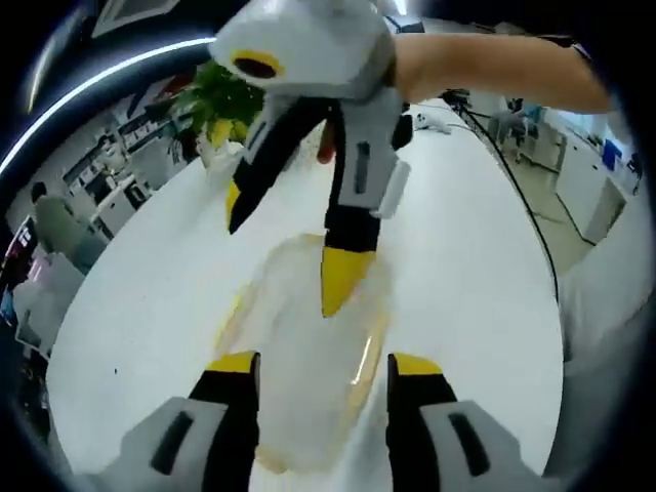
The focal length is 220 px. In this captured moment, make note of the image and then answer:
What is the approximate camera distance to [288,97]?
120 mm

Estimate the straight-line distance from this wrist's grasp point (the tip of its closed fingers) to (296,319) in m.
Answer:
0.105

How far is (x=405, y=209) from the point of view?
30.8cm

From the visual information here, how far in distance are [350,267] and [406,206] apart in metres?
0.241

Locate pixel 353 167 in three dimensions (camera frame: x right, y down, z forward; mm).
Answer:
(14, -43, 100)

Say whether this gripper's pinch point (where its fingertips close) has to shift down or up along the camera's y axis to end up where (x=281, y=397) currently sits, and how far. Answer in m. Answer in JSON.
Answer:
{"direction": "down", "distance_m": 0.084}

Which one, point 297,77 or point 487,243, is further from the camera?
point 487,243

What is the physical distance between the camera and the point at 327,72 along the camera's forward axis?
68mm

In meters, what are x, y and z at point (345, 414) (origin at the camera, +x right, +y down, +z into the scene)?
(0.018, 0.139, 0.149)

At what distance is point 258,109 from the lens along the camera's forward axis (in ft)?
1.157

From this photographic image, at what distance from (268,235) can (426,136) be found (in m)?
0.520

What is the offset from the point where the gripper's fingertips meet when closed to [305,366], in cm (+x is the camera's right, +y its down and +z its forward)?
(-1.5, 5.7, 6.2)

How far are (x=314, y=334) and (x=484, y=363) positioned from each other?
0.178m

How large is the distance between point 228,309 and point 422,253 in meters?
0.252

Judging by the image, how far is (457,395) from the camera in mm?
135

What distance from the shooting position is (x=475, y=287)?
201mm

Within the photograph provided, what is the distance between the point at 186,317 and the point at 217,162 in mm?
591

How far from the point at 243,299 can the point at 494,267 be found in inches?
12.60

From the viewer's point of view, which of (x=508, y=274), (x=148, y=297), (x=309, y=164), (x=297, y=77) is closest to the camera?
(x=297, y=77)

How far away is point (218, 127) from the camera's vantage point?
33.4cm

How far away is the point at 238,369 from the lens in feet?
0.272

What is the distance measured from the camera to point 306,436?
139 millimetres

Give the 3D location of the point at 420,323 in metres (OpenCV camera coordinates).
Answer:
(0.096, 0.069, 0.193)

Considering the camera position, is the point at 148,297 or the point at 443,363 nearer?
the point at 443,363

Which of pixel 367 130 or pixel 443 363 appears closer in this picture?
pixel 367 130

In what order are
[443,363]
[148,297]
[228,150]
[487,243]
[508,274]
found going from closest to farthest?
[443,363] → [508,274] → [487,243] → [148,297] → [228,150]

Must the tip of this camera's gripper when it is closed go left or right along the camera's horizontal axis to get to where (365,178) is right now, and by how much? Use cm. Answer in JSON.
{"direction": "right", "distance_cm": 2.2}
